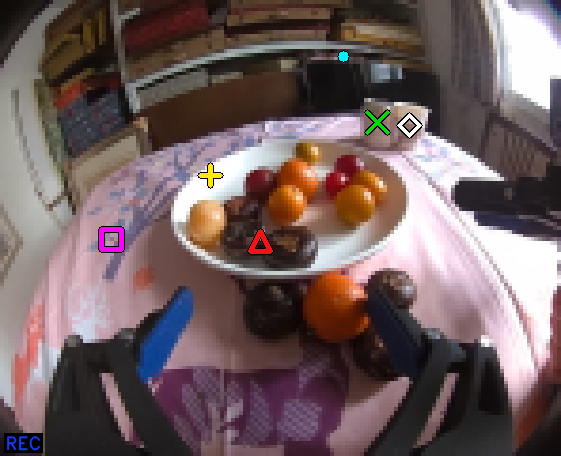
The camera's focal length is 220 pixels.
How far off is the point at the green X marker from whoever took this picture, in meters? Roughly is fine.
approx. 0.31 metres
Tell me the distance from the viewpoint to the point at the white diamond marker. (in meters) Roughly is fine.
approx. 0.30 metres
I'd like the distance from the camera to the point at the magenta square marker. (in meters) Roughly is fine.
approx. 0.25 metres
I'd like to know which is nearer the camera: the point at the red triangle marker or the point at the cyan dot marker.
the point at the red triangle marker
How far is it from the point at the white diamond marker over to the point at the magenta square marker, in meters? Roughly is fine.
approx. 0.52 metres
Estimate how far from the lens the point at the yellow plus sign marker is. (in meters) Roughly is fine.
approx. 0.28 metres
